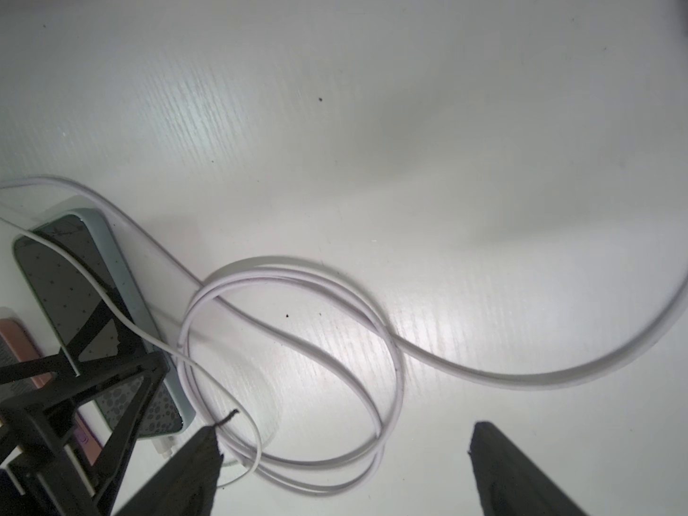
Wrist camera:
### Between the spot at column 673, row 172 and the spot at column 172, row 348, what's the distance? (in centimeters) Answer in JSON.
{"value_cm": 27.3}

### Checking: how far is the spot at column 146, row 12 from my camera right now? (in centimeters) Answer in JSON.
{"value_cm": 16.0}

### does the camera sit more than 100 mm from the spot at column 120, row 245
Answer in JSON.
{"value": true}

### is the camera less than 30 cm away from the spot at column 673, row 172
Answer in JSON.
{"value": true}

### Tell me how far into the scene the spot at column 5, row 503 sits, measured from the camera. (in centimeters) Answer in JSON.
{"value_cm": 13.7}

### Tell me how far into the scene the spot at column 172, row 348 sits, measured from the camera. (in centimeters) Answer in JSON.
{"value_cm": 21.0}

